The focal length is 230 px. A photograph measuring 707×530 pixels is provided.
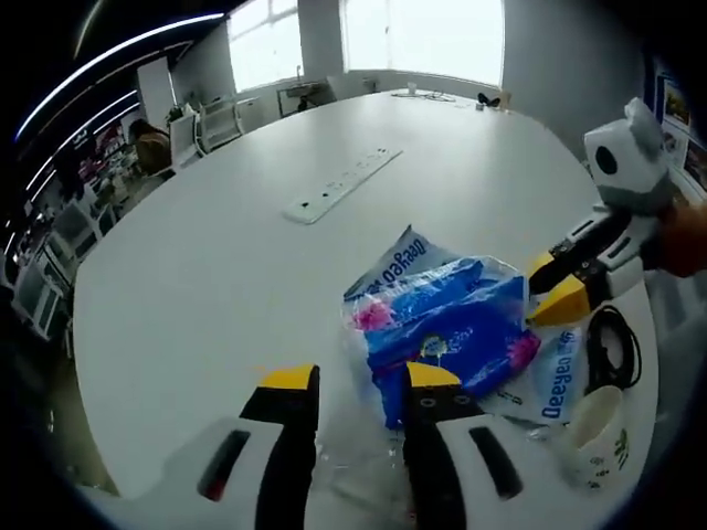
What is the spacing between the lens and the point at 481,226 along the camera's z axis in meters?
0.264

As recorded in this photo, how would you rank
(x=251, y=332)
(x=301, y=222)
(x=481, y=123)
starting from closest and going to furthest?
(x=251, y=332) < (x=301, y=222) < (x=481, y=123)

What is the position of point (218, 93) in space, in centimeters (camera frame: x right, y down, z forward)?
(-271.8, -324.8, 293.2)

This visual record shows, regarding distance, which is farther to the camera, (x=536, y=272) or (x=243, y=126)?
(x=243, y=126)

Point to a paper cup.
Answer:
(591, 425)

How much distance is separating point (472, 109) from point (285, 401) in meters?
1.345

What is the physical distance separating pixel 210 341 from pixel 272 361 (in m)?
0.070

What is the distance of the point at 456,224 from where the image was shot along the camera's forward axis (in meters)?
0.268

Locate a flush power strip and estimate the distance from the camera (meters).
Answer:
(337, 186), 0.340 meters

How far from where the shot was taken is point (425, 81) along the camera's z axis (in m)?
1.752

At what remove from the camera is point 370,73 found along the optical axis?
1.941 meters

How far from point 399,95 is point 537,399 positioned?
5.004ft

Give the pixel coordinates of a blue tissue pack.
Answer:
(449, 331)

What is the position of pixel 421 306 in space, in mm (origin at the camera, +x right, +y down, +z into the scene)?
(45, 32, 163)

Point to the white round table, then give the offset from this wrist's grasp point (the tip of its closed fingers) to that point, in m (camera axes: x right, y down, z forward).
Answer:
[199, 254], offset (-0.211, -0.061, 0.133)

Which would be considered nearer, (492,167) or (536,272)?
(536,272)

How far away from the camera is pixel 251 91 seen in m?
2.706

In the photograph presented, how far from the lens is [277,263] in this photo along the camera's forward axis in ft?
0.781

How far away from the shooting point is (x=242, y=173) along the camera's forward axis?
416 mm

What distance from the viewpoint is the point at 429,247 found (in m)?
0.224

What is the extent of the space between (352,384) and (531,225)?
1.019 feet
